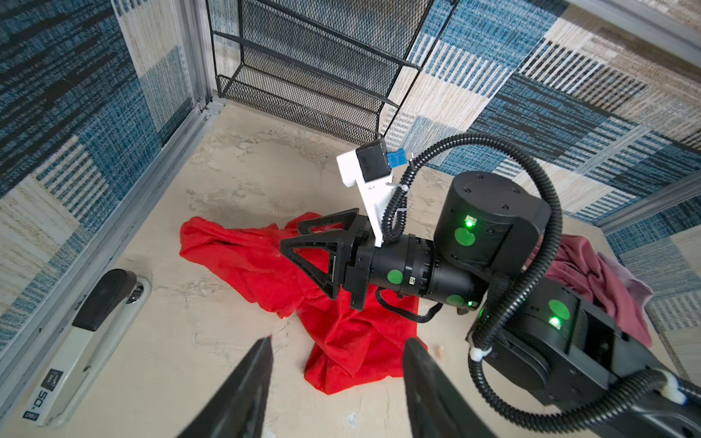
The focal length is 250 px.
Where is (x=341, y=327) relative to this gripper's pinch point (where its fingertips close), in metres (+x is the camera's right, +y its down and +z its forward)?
(0.006, 0.108, 0.265)

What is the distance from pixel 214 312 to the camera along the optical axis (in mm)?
351

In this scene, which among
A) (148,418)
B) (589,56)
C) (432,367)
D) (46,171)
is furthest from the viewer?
(589,56)

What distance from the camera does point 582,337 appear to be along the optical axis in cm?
18.2

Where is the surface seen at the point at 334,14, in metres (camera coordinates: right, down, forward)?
(-0.006, -0.341, 0.454)

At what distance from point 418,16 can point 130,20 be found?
466 mm

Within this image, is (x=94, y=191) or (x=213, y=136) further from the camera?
(x=213, y=136)

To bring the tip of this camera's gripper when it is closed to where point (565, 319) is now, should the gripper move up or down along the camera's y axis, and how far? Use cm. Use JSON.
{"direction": "down", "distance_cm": 2.6}

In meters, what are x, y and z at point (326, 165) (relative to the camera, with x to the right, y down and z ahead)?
(-0.027, -0.099, 0.561)

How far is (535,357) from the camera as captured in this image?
179 mm

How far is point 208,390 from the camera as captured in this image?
0.306 metres

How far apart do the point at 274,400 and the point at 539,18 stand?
0.703m

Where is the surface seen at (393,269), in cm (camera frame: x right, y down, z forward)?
(5.3, 5.1, 23.3)

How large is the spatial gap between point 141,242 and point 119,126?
0.598 ft

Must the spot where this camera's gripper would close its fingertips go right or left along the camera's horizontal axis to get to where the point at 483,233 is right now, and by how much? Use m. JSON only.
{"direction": "right", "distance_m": 0.110}

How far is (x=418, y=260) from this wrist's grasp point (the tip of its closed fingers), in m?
0.158

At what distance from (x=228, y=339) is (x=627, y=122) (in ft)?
2.901

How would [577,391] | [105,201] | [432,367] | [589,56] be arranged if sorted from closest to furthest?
1. [432,367]
2. [577,391]
3. [105,201]
4. [589,56]

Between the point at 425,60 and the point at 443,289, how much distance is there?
1.493 ft

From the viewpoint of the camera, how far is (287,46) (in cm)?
49.8

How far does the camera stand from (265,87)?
0.529 metres

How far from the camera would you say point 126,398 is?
28.3 cm

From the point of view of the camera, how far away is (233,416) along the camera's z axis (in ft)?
0.205

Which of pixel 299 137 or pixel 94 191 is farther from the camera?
pixel 299 137

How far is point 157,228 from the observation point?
1.274 feet

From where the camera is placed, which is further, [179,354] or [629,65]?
[629,65]

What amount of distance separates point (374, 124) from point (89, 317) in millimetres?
538
